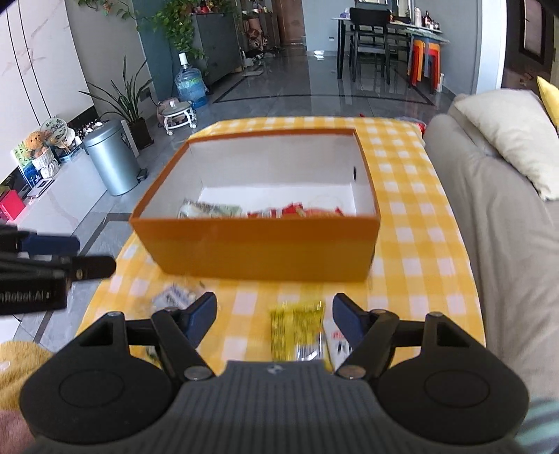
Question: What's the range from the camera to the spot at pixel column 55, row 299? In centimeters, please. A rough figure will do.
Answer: roughly 10 cm

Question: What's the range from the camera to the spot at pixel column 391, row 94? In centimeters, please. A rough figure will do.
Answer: roughly 203 cm

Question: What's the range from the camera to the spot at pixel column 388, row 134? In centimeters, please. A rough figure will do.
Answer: roughly 59 cm

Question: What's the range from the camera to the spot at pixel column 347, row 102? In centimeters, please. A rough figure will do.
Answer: roughly 189 cm

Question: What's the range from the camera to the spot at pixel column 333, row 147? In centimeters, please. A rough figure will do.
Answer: roughly 40 cm

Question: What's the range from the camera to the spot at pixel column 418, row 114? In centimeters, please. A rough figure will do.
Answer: roughly 170 cm

